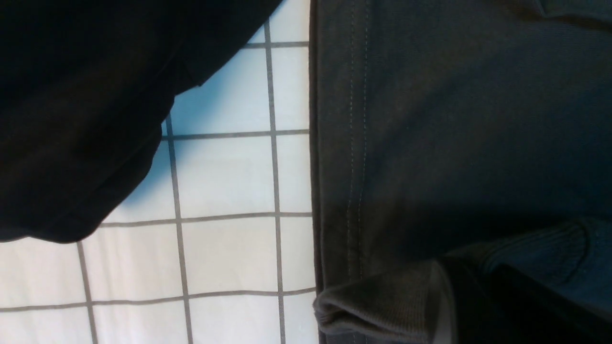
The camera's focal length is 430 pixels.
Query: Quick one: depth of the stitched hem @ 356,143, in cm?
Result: Maybe 20.0 centimetres.
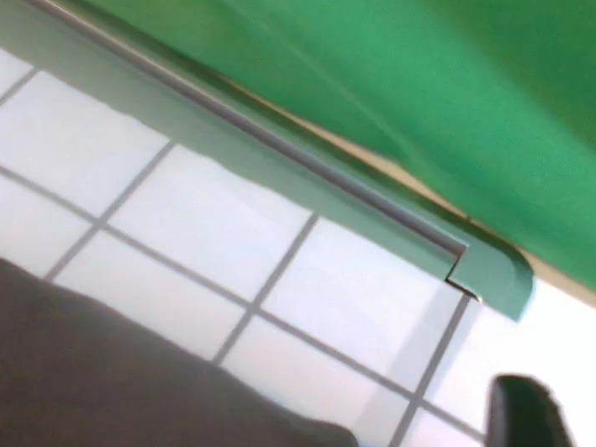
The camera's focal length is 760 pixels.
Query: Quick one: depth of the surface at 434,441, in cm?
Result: Maybe 17.4 centimetres.
